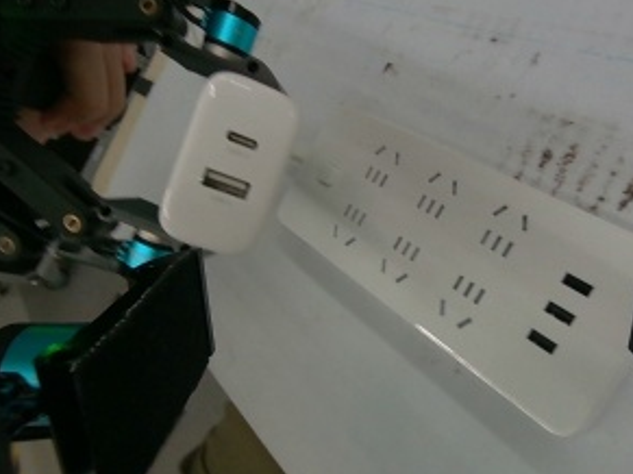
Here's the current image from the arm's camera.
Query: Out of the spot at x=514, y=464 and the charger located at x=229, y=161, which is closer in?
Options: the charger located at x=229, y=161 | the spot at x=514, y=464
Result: the charger located at x=229, y=161
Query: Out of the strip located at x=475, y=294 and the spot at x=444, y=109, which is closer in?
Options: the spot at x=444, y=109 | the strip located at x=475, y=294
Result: the strip located at x=475, y=294
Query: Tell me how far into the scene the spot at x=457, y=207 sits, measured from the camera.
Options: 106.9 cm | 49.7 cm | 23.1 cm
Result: 23.1 cm
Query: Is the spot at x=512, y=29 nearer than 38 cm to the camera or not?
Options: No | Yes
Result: Yes
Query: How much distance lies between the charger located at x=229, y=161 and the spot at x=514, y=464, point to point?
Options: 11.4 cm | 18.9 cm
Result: 18.9 cm
